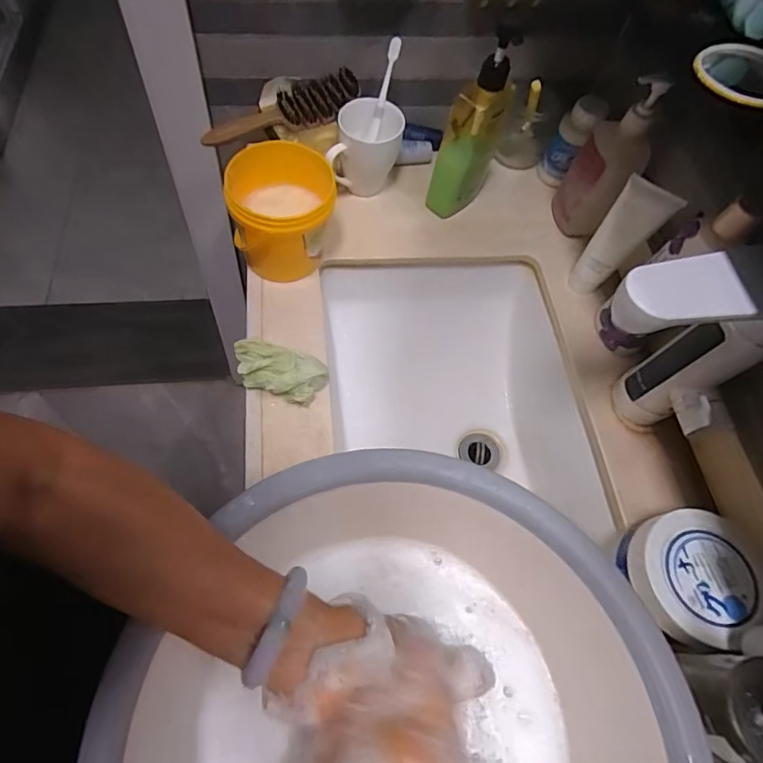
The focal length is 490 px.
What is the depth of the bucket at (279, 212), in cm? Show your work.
Opposite edges: (279, 140), (279, 283)
Real span ≈ 17.0 cm
Span in pixels = 283 − 140 = 143 px
Distance = focal length × real span / span in pixels = 490 × 17.0 / 143 = 58.3 cm
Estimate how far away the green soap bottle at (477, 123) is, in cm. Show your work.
Opposite edges: (507, 28), (443, 219)
Real span ≈ 24.7 cm
Span in pixels = √((507 − 443)² + (219 − 28)²) = 201 px
Distance = focal length × real span / span in pixels = 490 × 24.7 / 201 = 60.2 cm
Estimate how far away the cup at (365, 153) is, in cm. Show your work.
Opposite edges: (388, 100), (357, 197)
Real span ≈ 13.5 cm
Span in pixels = √((388 − 357)² + (197 − 100)²) = 102 px
Distance = focal length × real span / span in pixels = 490 × 13.5 / 102 = 64.9 cm
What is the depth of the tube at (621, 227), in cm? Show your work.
Opposite edges: (570, 288), (669, 192)
Real span ≈ 15.9 cm
Span in pixels = √((669 − 570)² + (288 − 192)²) = 138 px
Distance = focal length × real span / span in pixels = 490 × 15.9 / 138 = 56.5 cm
